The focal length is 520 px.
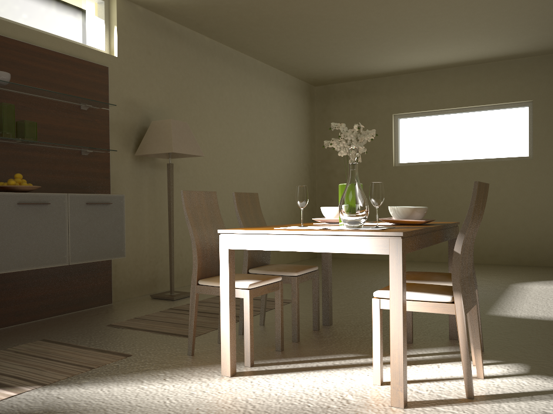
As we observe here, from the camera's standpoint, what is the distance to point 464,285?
254cm

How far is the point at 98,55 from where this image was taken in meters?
4.88

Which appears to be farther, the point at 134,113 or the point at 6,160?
the point at 134,113

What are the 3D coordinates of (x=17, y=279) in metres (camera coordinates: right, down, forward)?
(-2.04, 0.58, 4.08)

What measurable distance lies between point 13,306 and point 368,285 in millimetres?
3640

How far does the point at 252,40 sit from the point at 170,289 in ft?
10.8

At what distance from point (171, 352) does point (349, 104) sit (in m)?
6.45

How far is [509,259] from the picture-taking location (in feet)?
25.1

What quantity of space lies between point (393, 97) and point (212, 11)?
12.8 feet

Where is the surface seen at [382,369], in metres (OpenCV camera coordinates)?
(0.54, 0.83, 2.66)

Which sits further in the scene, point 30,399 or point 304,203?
point 304,203

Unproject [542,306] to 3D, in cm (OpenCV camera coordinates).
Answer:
(233, 88, 460)

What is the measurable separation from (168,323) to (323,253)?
1333 mm

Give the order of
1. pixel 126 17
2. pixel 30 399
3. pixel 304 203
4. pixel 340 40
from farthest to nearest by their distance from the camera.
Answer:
pixel 340 40, pixel 126 17, pixel 304 203, pixel 30 399

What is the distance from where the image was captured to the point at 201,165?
6.26 meters

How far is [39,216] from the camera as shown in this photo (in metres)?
3.87

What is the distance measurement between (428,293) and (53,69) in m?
3.59

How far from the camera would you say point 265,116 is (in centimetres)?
762

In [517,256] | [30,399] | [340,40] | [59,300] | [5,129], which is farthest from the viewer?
[517,256]

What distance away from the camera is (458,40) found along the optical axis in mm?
6708

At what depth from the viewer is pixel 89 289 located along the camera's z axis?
4696 mm

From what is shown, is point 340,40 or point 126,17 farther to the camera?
point 340,40

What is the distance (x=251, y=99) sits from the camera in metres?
7.28
